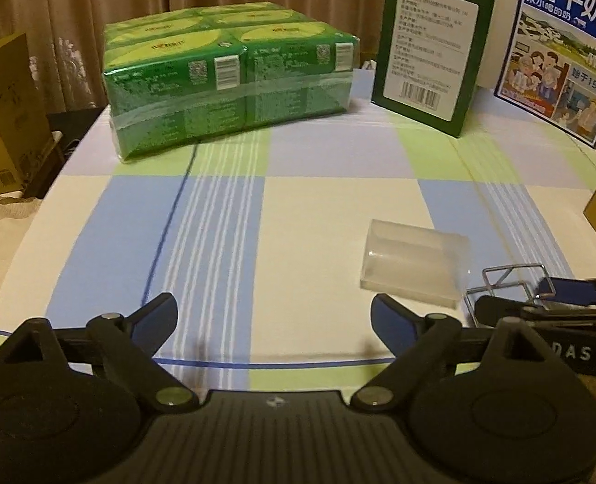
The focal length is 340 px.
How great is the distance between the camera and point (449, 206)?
29.3cm

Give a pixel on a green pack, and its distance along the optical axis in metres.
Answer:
(229, 79), 0.287 metres

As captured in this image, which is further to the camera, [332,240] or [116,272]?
[332,240]

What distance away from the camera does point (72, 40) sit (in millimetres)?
994

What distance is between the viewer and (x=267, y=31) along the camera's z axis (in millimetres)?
313

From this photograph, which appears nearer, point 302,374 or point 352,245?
point 302,374

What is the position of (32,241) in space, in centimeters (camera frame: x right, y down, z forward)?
(-22.3, 0.4, 22.7)

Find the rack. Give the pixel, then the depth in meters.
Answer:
[509,285], 0.238 meters

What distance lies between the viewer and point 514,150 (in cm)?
37.9

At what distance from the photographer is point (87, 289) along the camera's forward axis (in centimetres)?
20.9

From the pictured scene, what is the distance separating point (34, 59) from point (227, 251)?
152.5 cm

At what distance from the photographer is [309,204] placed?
0.28 m

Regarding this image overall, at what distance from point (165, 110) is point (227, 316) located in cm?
19.4

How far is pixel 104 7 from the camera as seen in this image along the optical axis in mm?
929

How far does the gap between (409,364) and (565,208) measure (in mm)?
375

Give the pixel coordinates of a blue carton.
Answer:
[569,47]

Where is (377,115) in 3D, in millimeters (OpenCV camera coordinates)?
(99, -154, 396)

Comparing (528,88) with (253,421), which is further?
(528,88)

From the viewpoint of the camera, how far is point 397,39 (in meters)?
0.34

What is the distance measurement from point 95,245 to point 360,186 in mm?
230

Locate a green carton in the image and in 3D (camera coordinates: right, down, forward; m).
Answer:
(435, 42), at (0.159, -0.219, 0.315)
